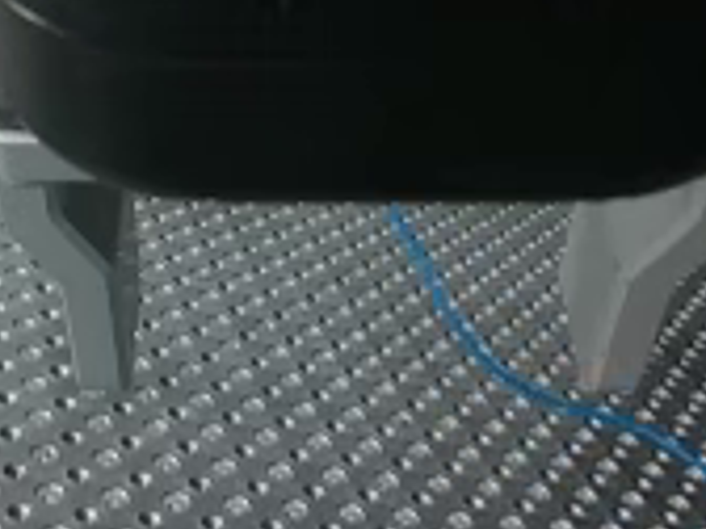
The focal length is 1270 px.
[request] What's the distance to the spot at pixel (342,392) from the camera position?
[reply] ~48.8cm.
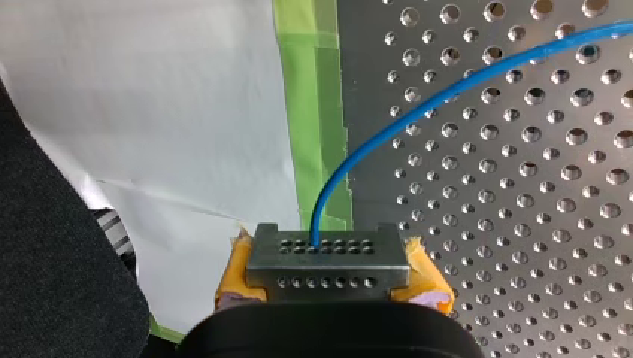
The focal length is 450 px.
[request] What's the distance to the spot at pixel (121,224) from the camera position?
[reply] ~54.7cm.
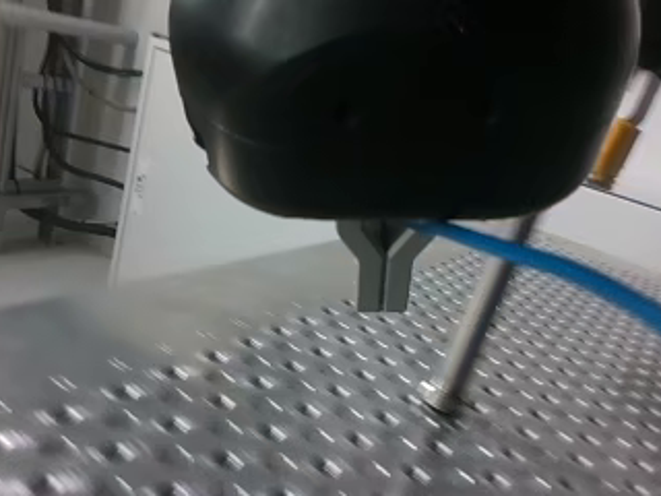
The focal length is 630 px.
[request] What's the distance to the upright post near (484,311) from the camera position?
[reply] ~21.5cm.
